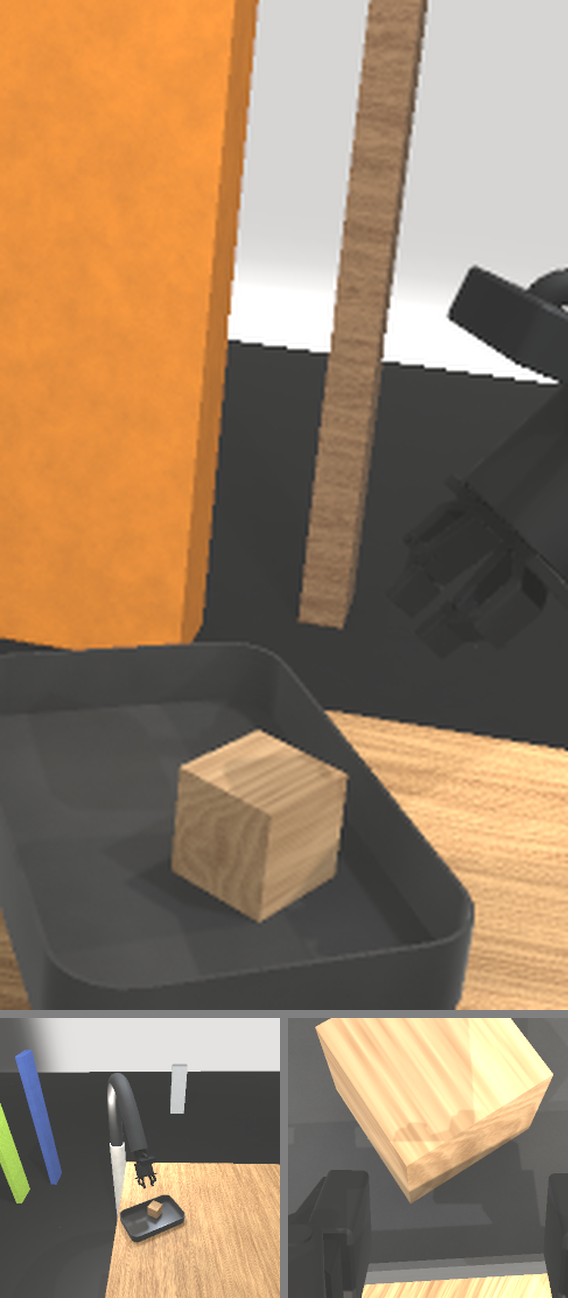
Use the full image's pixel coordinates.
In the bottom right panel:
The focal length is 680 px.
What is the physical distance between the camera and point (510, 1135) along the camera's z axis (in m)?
0.22

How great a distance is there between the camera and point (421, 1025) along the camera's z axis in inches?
7.31

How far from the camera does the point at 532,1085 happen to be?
181mm

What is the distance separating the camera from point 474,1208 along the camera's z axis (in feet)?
0.72

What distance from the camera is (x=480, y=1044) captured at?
7.25 inches

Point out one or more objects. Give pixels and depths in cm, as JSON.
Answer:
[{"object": "block", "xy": [434, 1072], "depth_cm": 18.2}]

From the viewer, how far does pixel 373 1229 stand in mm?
218

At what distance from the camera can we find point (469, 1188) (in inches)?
8.73

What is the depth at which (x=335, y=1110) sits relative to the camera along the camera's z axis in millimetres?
229
